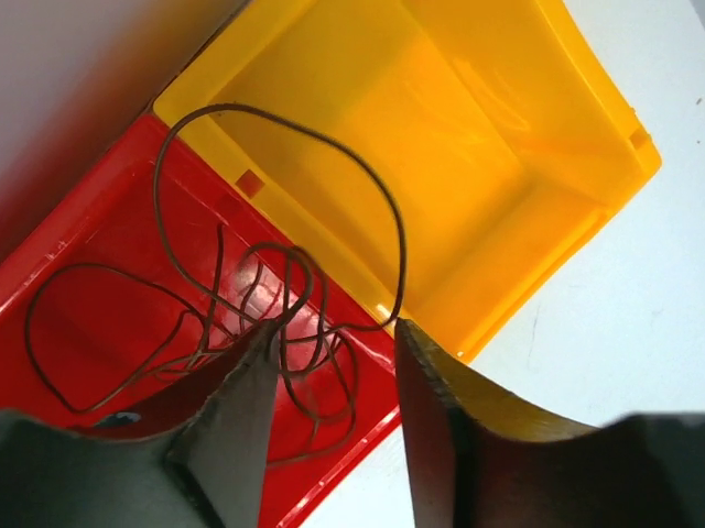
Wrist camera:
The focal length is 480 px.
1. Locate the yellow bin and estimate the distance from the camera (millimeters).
(488,143), 240 millimetres
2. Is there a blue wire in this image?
Nope.
